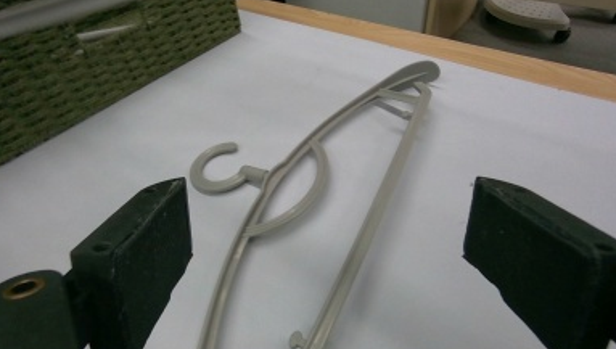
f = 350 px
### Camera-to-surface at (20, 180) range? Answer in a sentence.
The surface at (20, 180) has a depth from the camera of 13.5 inches.

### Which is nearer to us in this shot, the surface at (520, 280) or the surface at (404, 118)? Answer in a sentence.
Between the surface at (520, 280) and the surface at (404, 118), the one that comes first in depth is the surface at (520, 280).

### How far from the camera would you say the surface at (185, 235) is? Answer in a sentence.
The camera sees the surface at (185, 235) at a depth of 3.8 inches.

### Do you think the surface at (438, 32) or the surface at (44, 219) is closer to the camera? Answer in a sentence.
Out of the surface at (438, 32) and the surface at (44, 219), closest to the camera is the surface at (44, 219).

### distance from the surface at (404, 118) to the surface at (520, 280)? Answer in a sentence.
A straight line from the surface at (404, 118) to the surface at (520, 280) would be 11.5 inches long.

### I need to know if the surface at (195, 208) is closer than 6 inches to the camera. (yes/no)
no

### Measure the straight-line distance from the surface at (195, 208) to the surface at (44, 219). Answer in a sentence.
Between the surface at (195, 208) and the surface at (44, 219), the distance is 5.5 inches.

